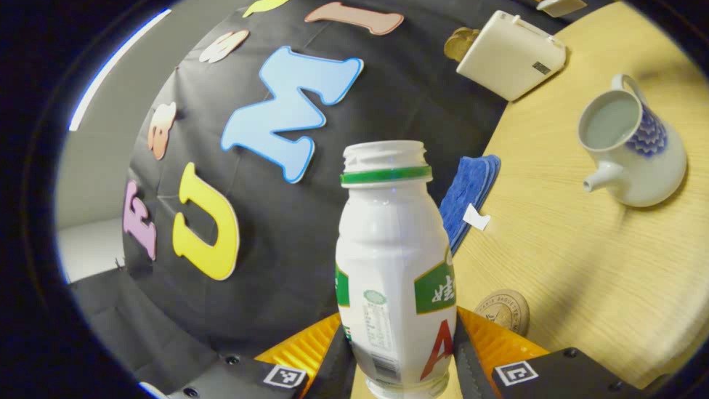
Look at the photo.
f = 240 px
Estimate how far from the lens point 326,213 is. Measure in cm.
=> 54.8 centimetres
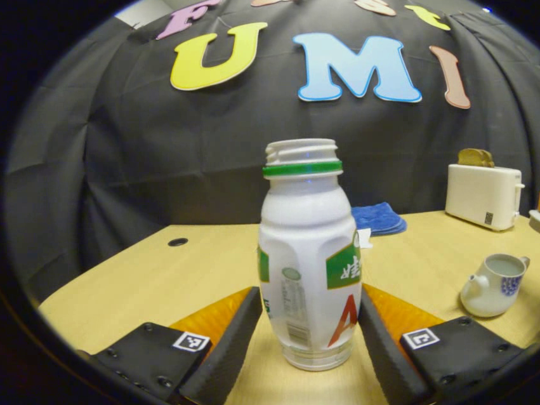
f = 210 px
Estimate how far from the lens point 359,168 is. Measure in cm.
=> 50.0 centimetres
